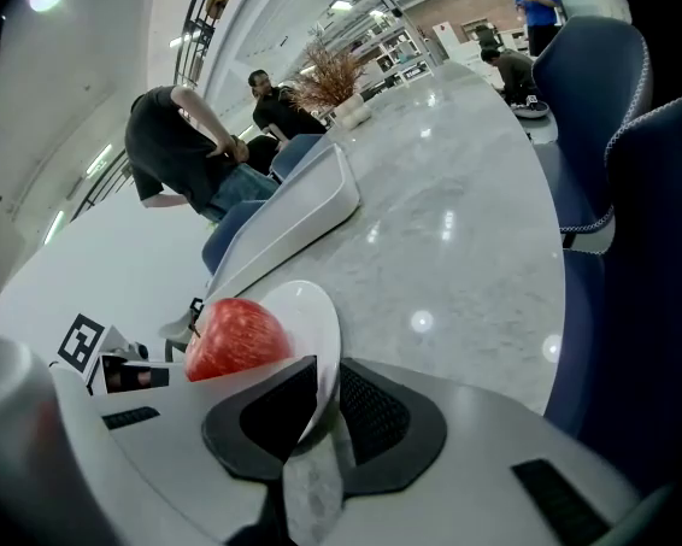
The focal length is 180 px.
Q: what is distance of point [264, 109] to the camera
Roughly is fine.
A: about 133 cm
Q: how far past point [494, 275] is point [312, 170], depth-wise
Roughly is fine.
A: about 29 cm
Q: please estimate depth for point [399, 109]
Roughly is fine.
A: about 33 cm
Q: Estimate the true distance between point [312, 170] and point [351, 335]. Roughly is fine.
A: about 37 cm
Q: Give me the range from the camera to point [351, 335]. Roughly is fine.
A: about 12 cm
Q: Depth reading at point [458, 339]? Roughly is fine.
A: about 8 cm
